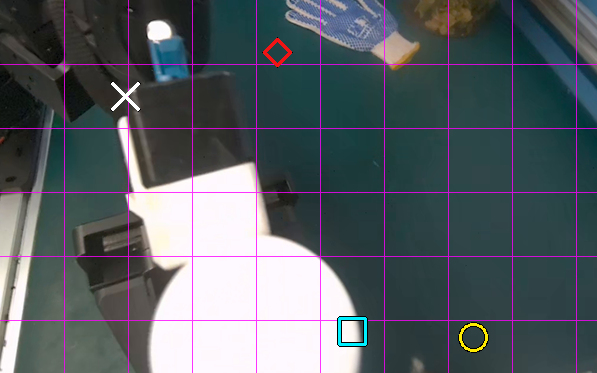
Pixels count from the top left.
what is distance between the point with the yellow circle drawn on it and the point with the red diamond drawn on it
around 42.9 cm
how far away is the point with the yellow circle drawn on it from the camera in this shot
around 39.1 cm
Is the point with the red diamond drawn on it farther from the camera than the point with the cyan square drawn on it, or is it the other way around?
the point with the red diamond drawn on it
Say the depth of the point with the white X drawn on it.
around 10.4 cm
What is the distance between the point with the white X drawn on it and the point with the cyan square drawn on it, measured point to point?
around 8.0 cm
